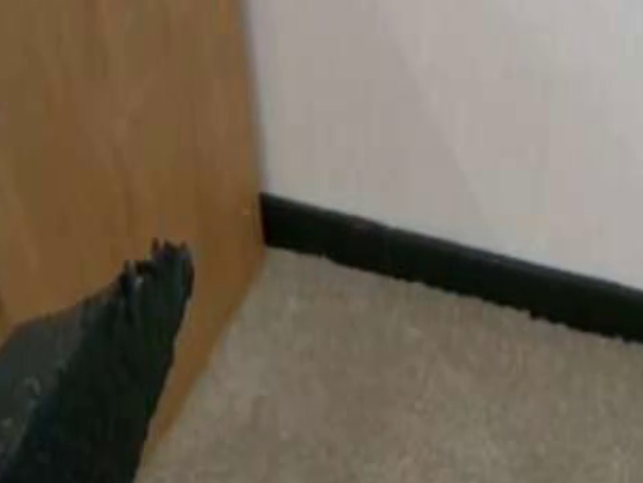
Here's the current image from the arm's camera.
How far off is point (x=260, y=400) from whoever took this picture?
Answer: About 678mm.
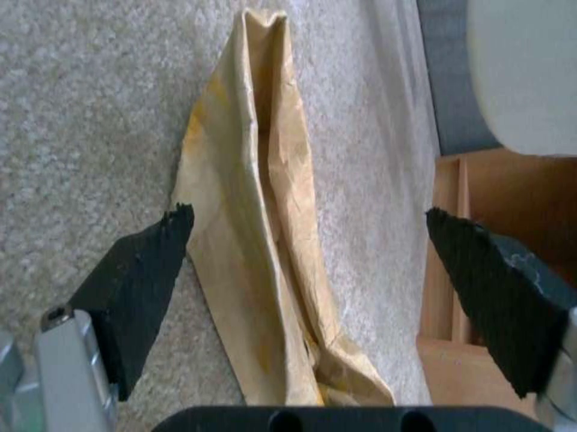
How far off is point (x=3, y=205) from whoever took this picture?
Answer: About 93mm.
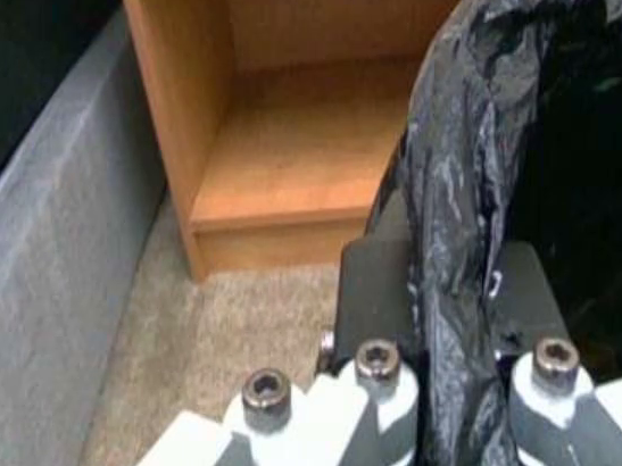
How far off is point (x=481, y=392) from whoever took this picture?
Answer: About 91mm.
